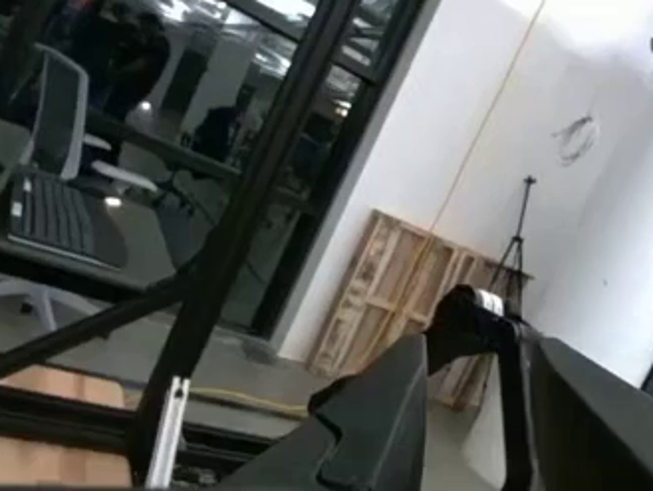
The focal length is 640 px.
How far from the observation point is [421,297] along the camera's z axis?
3.722 metres

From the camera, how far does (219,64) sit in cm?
351.5

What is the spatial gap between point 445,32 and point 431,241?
1135 millimetres

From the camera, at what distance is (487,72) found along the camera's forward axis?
3.315 meters

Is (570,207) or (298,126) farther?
(570,207)

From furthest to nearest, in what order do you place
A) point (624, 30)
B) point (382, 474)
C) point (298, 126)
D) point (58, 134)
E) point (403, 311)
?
point (403, 311), point (624, 30), point (58, 134), point (298, 126), point (382, 474)

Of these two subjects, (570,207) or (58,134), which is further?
(570,207)

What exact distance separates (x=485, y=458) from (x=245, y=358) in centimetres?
143.7

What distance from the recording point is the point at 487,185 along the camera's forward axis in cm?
344.0

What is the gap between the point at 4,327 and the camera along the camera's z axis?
9.239 ft

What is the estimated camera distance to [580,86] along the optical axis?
10.769 feet

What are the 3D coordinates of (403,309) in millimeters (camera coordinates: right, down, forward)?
(463, 372, 3732)

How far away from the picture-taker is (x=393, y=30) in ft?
11.655

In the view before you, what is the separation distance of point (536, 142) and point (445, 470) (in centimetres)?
181.1

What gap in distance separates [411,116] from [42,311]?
1971mm

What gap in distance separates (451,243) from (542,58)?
1.102 metres

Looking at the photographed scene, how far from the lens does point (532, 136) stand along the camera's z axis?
3.358 metres

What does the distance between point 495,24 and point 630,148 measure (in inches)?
38.02

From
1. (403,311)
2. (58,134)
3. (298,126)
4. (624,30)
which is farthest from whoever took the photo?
(403,311)

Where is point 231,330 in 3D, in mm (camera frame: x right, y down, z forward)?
(-544, 506, 3910)

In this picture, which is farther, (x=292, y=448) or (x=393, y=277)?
(x=393, y=277)

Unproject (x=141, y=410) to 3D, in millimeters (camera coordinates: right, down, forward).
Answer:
(-213, 194, 790)

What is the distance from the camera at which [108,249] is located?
4.069ft
